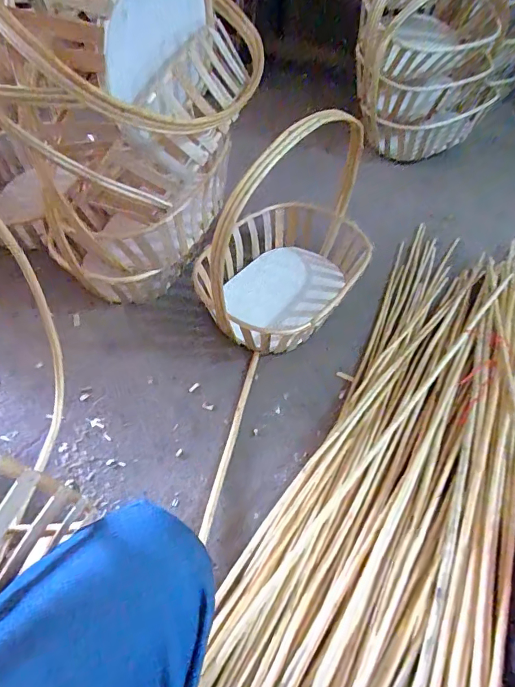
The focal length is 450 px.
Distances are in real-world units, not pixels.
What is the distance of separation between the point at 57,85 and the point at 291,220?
60.2 cm

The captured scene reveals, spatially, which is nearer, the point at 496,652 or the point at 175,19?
the point at 496,652

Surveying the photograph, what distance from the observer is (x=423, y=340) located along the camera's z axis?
910mm

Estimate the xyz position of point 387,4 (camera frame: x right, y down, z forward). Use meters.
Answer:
(0.329, -0.858, 1.135)

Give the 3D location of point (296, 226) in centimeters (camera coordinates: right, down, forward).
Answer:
(9.5, -28.3, 108.1)

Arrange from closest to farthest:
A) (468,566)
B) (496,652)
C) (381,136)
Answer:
1. (496,652)
2. (468,566)
3. (381,136)

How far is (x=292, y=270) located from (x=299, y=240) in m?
0.12

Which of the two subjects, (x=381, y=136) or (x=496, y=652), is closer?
(x=496, y=652)

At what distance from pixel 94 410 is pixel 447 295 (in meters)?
0.78

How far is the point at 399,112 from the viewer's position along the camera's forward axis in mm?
1276

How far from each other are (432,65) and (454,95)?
108 millimetres

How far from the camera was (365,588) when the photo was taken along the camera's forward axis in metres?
0.62

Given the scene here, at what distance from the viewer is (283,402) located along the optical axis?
854 millimetres

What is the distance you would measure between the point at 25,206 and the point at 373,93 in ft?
3.33

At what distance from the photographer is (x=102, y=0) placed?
542 millimetres

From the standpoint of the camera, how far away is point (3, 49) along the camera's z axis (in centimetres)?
55.1

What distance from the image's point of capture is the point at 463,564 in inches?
24.48

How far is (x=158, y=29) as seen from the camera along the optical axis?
668 mm

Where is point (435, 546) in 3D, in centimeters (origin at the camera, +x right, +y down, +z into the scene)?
(25.4, 29.0, 64.2)

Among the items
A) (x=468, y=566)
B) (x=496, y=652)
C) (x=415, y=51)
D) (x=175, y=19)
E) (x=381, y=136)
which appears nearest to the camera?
(x=496, y=652)

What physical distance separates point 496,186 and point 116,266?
3.607ft

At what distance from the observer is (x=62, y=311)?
3.221 ft

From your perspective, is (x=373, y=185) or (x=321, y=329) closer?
(x=321, y=329)
